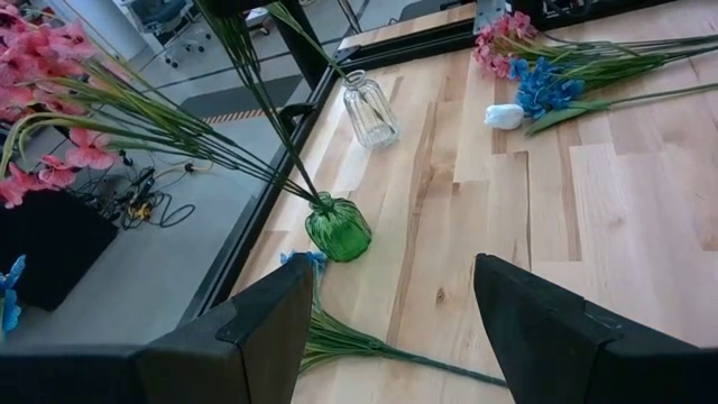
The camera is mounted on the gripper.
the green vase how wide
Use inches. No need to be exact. 3
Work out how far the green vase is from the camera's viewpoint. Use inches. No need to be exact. 16
